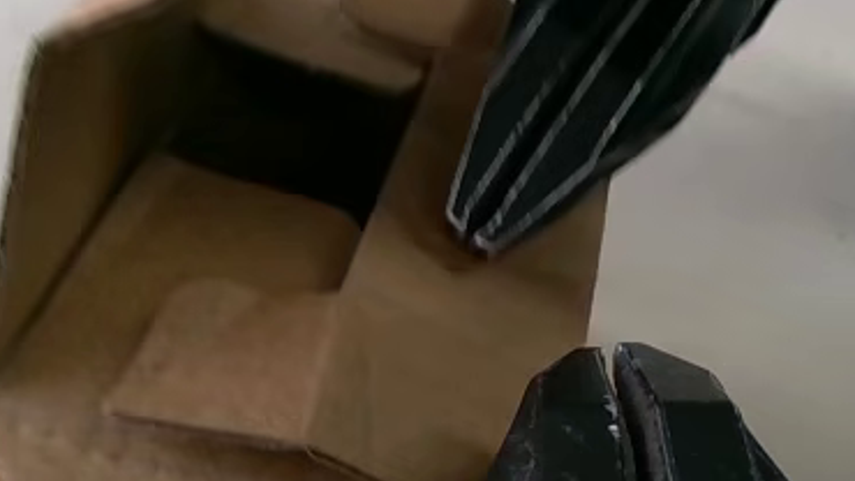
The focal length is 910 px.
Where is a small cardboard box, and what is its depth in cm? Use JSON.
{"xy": [250, 375], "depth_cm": 9.7}
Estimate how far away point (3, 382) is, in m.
0.098
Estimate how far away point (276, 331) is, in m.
0.101
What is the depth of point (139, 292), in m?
0.108
